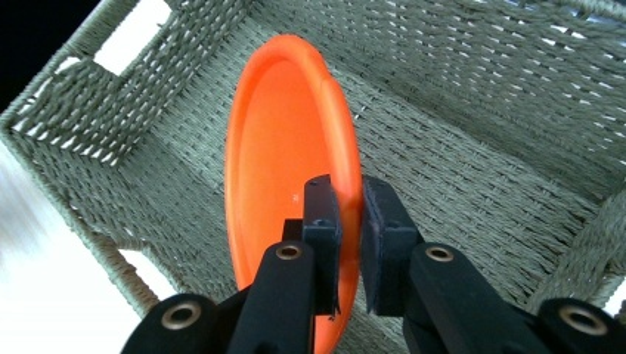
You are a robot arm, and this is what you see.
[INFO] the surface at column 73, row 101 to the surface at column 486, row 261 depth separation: 1.6 inches.
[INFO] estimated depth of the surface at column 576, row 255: 8.0 inches.
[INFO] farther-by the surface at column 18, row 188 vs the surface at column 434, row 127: 5.0 inches.
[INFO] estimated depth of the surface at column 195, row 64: 13.7 inches.
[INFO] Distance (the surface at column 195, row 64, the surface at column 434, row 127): 10.1 inches.
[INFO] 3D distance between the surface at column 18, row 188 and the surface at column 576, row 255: 22.5 inches.
